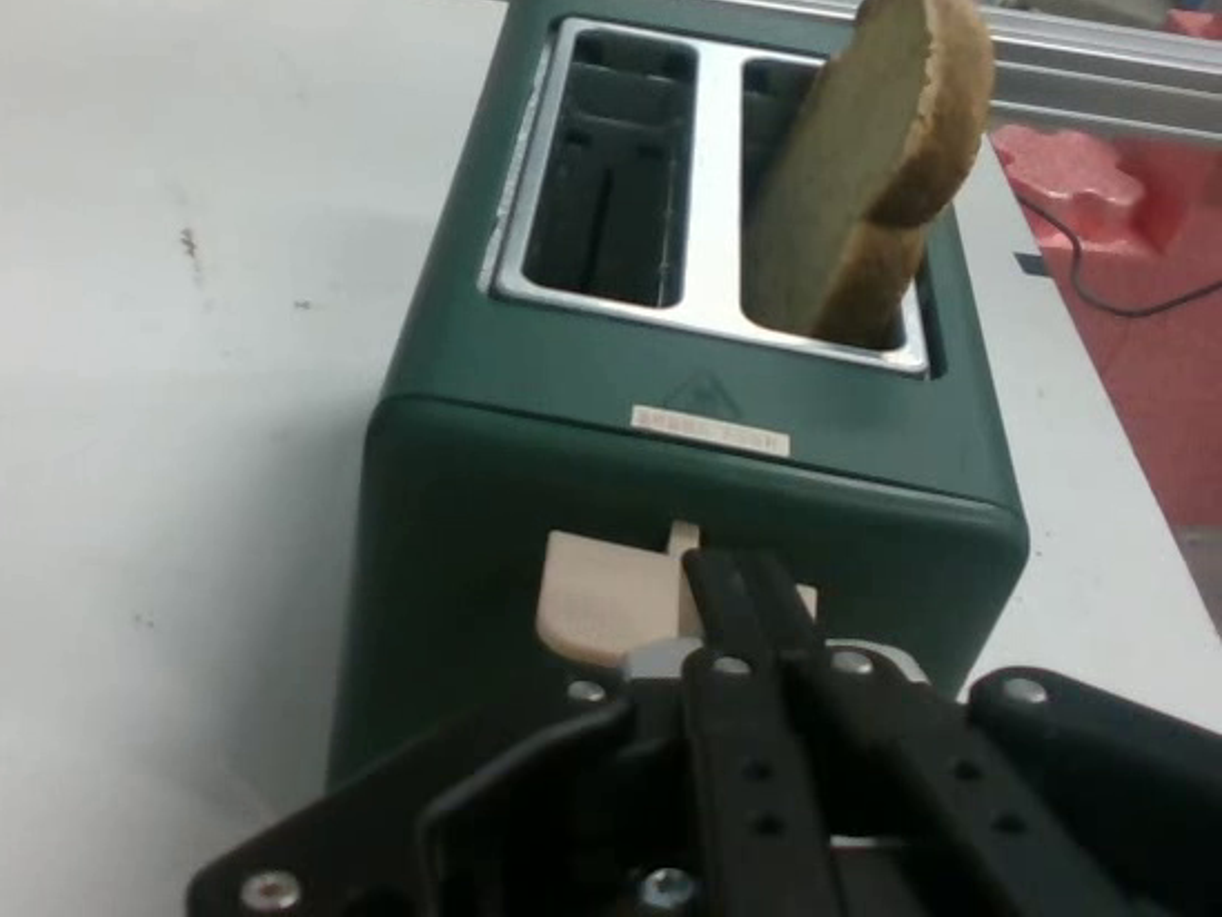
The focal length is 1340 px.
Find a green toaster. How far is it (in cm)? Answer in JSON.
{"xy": [586, 383], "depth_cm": 26.1}
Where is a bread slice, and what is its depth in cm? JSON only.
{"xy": [882, 143], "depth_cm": 29.5}
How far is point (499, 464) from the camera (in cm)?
25.2
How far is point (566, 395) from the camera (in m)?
0.258
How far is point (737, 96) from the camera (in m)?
0.363
